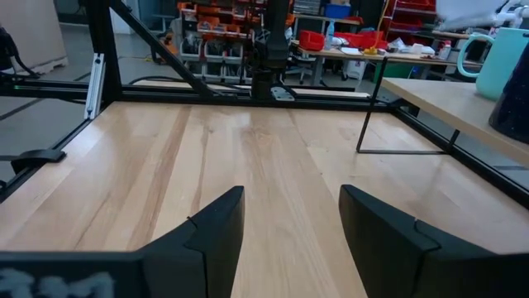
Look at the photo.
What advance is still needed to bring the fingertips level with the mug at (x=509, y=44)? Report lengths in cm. 27.9 centimeters more.
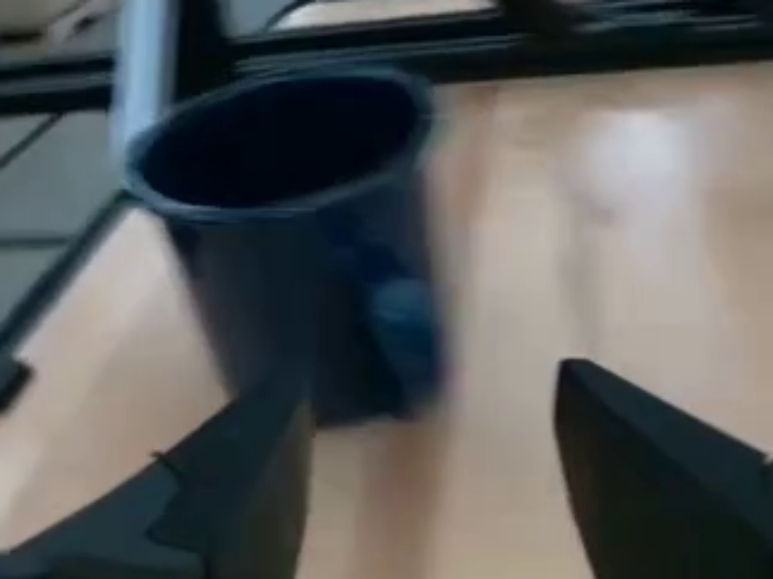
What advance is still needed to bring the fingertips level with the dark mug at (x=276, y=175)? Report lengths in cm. 17.6 centimeters more.
